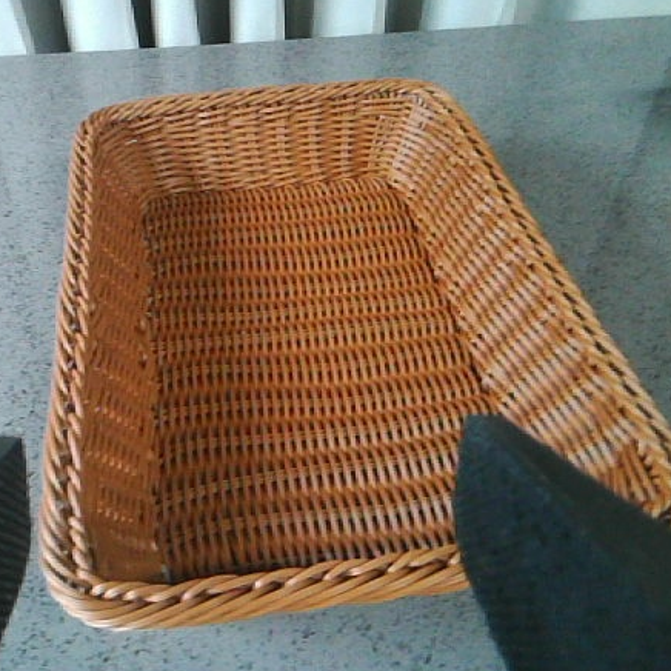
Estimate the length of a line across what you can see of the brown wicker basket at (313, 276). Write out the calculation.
True span ≈ 24.0 cm
Edge pixels: (54, 377), (588, 307)
Span in pixels = sqrt((588 - 54)^2 + (377 - 307)^2) = 539 px
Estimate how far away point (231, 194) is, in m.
0.50
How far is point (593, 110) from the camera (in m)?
0.60
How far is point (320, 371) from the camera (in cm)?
39.0
